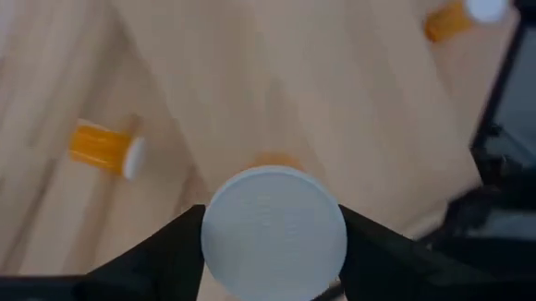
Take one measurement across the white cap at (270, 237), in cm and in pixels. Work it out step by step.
Physical size ≈ 4.3 cm
Opposite edges: (201, 237), (346, 237)
Apparent size = 346 - 201 = 145 px
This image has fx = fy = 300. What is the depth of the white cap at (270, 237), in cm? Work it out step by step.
Depth = focal length · physical size / apparent size = 300 · 4.3 / 145 = 8.9 cm
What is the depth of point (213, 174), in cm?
20.6
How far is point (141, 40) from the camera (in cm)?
19.6
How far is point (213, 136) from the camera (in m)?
0.205
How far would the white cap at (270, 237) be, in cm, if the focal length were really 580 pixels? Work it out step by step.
Depth = focal length · physical size / apparent size = 580 · 4.3 / 145 = 17.2 cm
